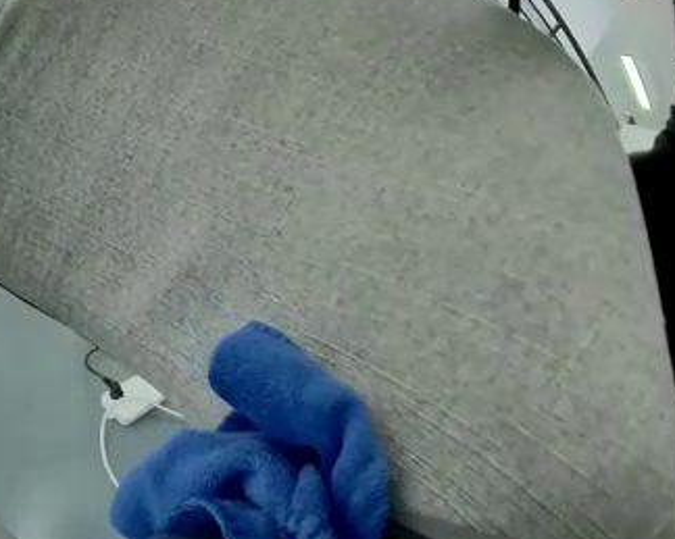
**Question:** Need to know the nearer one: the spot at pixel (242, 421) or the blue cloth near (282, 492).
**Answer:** blue cloth near (282, 492)

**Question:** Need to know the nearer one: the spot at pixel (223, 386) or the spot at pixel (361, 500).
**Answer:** spot at pixel (361, 500)

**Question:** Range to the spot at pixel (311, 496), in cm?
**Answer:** 7.2

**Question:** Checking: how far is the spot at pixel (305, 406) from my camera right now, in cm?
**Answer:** 9.1

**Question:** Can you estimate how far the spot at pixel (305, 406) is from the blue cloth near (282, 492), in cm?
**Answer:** 2.7

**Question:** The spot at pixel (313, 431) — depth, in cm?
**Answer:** 8.7

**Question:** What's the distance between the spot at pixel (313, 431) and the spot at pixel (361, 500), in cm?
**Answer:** 2.6

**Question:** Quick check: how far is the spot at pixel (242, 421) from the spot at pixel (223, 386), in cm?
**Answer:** 1.4

